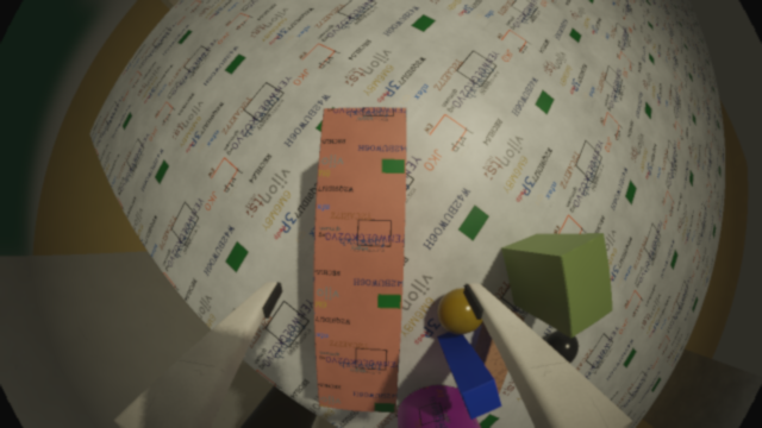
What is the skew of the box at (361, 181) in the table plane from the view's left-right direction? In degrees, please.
about 88 degrees
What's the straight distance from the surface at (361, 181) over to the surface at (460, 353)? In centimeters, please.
about 14.4 cm
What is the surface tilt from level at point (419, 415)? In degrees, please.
about 90 degrees
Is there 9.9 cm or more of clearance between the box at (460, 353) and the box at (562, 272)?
no
